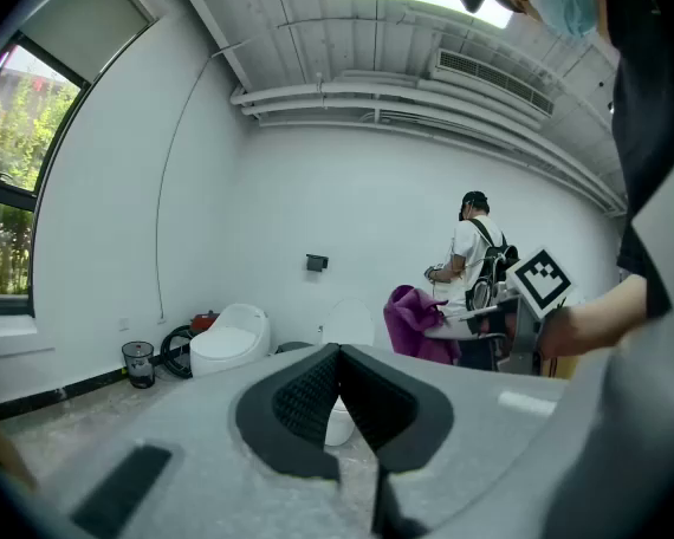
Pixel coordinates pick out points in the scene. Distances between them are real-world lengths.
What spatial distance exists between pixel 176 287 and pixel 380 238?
1.85 m

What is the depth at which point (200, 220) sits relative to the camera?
1.40 meters

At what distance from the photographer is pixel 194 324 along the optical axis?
4.254 feet

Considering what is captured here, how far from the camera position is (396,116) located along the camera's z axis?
143.2 centimetres

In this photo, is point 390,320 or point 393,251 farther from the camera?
point 393,251

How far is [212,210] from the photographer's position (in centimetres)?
152.5

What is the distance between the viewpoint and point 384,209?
1551 mm

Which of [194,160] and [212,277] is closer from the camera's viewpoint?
[194,160]

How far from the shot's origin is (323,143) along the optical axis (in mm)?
1640

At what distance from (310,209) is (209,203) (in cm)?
101.9

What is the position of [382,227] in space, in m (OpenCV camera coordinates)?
(0.413, -0.379, 1.548)

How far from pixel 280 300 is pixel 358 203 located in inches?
46.01

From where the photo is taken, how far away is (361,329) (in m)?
1.23

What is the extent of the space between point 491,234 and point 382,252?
0.90 metres

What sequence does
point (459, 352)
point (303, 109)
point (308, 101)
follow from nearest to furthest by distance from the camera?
point (459, 352), point (308, 101), point (303, 109)

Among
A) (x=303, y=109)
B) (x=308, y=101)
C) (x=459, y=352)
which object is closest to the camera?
(x=459, y=352)

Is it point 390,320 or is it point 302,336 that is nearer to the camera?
point 390,320

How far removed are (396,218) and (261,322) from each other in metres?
1.45

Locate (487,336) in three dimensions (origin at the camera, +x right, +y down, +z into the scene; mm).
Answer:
(174, 81, 164)

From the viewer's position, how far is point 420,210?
59.82 inches

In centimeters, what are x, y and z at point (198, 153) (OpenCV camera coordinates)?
(-124.8, -101.3, 115.3)

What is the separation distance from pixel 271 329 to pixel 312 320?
425mm

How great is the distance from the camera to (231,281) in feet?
5.53
